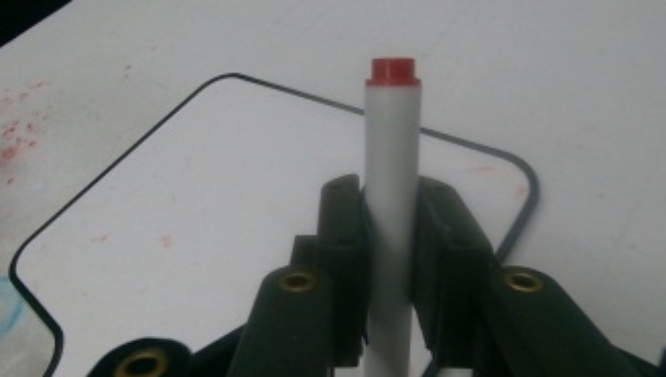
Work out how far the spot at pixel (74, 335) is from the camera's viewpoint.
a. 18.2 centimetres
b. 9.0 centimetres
a
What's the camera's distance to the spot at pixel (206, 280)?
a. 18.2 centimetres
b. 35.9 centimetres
a
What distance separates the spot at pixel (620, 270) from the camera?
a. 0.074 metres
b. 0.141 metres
b
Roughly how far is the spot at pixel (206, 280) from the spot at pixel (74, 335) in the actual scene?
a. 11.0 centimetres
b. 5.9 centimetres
b
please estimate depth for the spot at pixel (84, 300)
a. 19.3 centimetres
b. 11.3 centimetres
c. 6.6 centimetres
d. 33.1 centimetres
a
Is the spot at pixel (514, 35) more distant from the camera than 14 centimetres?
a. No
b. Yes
b
